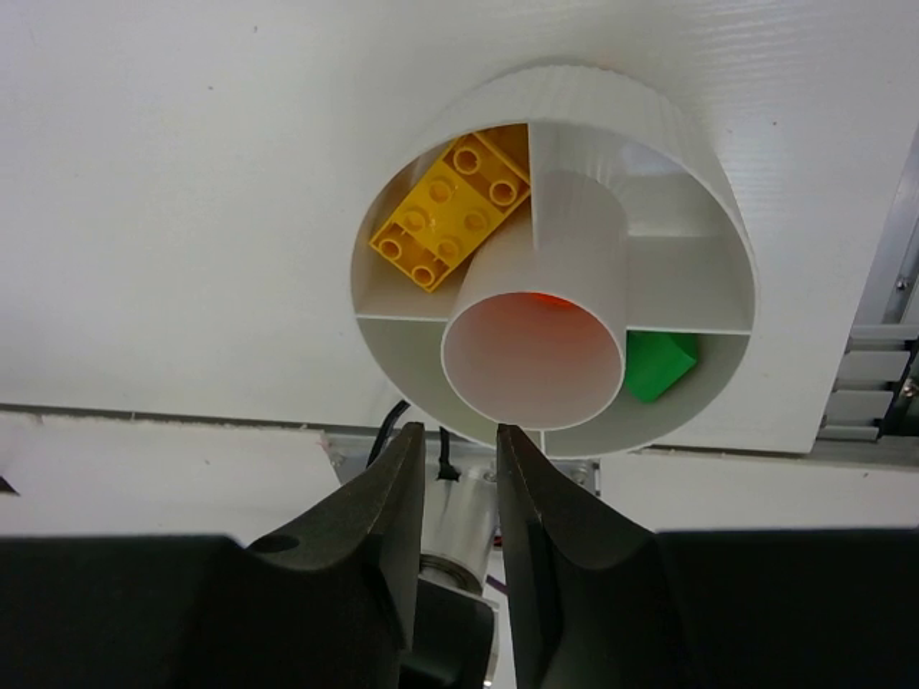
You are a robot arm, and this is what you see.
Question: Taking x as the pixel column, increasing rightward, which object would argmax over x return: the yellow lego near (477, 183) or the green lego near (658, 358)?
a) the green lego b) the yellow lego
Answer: a)

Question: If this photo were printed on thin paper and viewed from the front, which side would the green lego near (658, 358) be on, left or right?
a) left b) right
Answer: b)

